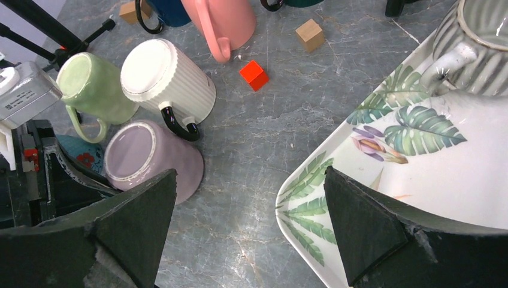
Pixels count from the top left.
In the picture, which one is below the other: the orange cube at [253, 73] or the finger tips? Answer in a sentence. The finger tips appear below the orange cube at [253, 73] in the picture.
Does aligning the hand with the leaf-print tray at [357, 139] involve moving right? yes
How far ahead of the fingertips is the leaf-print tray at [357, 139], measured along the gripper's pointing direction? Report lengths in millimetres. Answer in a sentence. The axial distance from the jaws to the leaf-print tray at [357, 139] is 104 millimetres.
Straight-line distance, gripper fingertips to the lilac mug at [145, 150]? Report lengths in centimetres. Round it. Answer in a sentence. The straight-line distance between the gripper tips and the lilac mug at [145, 150] is 18 centimetres.
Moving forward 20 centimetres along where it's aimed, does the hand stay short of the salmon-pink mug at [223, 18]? yes
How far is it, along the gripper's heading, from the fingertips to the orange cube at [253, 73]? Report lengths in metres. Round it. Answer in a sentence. Along where the gripper points, the separation between its tips and the orange cube at [253, 73] is 0.20 metres.
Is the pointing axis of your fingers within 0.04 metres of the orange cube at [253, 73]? no
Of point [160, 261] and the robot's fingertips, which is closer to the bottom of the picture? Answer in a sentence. Point [160, 261] is closer to the bottom edge than the robot's fingertips.
